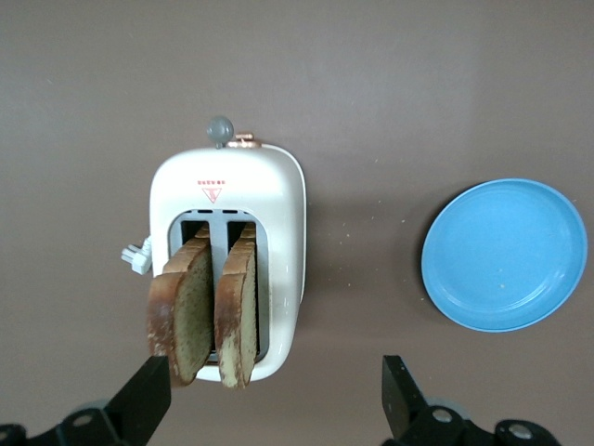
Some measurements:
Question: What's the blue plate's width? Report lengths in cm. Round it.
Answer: 20 centimeters

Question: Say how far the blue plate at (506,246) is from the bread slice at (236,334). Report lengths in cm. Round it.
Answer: 37 centimeters

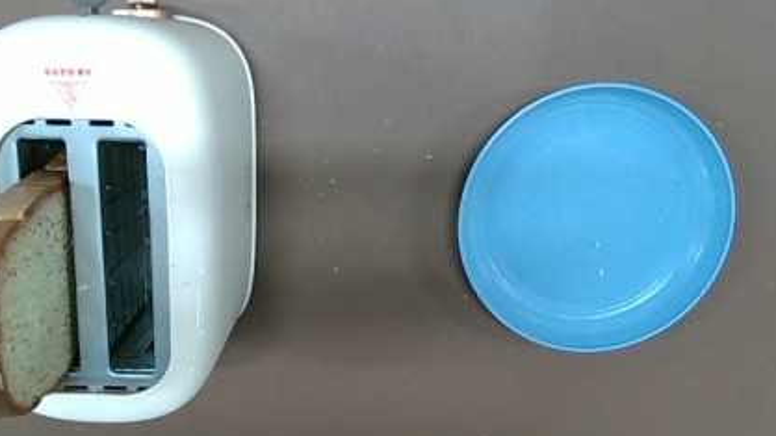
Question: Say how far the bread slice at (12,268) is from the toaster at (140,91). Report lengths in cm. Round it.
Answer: 10 centimeters

